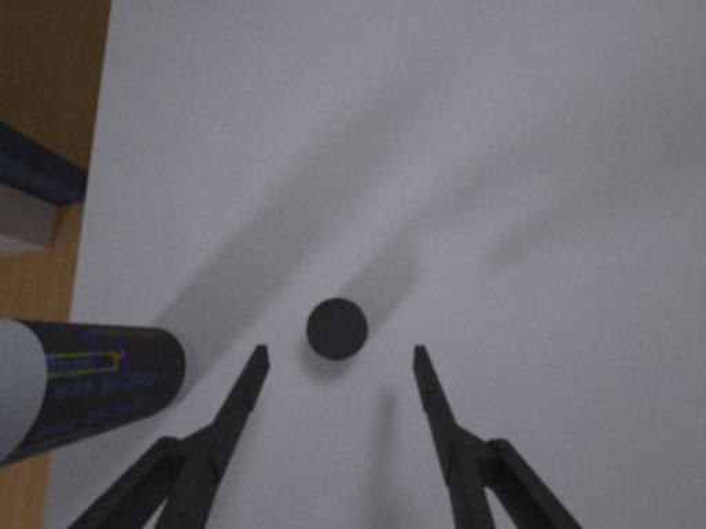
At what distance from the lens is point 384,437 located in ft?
0.669

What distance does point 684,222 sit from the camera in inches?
8.90

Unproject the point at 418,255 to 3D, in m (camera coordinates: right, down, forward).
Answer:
(0.053, -0.007, 0.235)

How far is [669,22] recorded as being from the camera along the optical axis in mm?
275

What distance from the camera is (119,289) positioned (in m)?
0.247

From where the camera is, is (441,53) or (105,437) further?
(441,53)

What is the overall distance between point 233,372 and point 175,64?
32.5 centimetres

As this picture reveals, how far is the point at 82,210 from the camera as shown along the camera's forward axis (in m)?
1.066

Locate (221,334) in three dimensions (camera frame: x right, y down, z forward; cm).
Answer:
(-10.5, 5.6, 23.1)

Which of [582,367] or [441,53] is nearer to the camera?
[582,367]

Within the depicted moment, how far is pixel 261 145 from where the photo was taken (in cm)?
27.4

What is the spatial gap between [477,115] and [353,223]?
15.4 centimetres

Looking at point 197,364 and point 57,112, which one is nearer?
point 197,364

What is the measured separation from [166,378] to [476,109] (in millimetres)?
331

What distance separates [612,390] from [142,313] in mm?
361

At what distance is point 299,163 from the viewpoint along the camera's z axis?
266 mm

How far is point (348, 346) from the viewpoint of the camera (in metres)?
0.192
